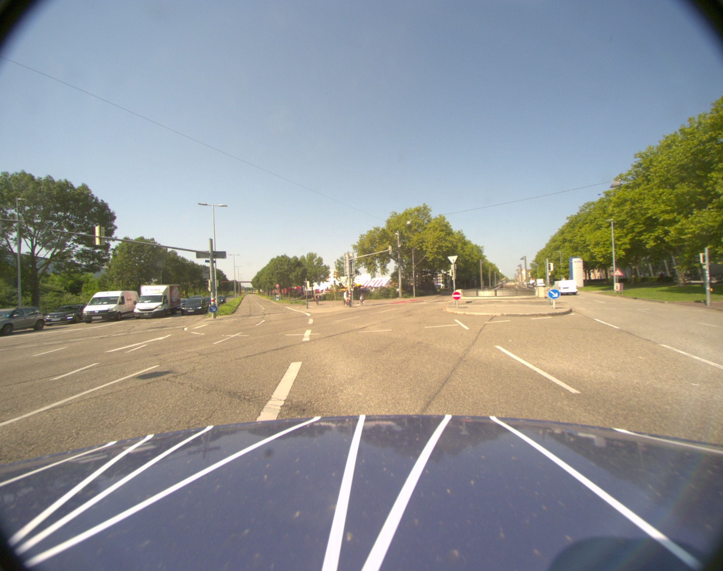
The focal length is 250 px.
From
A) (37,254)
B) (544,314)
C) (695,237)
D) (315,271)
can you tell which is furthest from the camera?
(315,271)

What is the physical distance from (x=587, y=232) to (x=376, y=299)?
37.2m

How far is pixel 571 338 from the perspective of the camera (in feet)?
26.6

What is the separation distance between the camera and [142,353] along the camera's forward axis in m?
8.60

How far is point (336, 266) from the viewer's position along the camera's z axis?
140 ft

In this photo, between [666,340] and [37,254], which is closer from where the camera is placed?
[666,340]

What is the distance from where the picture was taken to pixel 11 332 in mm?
14989

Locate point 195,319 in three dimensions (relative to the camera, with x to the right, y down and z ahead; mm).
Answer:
(-13818, 2579, 21004)

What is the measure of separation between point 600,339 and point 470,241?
76085 mm

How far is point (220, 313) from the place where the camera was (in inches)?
906

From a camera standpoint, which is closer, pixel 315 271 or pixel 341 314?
pixel 341 314

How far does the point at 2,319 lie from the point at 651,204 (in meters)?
55.4

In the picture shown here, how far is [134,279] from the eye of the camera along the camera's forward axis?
4256 centimetres

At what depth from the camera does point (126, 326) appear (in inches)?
698

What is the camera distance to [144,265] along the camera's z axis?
137ft

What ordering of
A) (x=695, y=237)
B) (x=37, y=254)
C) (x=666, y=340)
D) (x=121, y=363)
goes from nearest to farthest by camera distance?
(x=121, y=363), (x=666, y=340), (x=695, y=237), (x=37, y=254)

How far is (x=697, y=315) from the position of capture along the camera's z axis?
12.9 meters

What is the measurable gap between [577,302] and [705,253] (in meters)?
8.42

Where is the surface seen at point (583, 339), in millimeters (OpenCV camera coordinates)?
(7008, 1606, 8047)

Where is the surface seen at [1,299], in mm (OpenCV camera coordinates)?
(-36158, 1078, 25404)

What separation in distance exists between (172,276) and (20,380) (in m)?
64.8

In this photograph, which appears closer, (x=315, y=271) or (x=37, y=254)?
(x=37, y=254)

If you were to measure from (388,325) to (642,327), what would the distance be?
33.0 ft
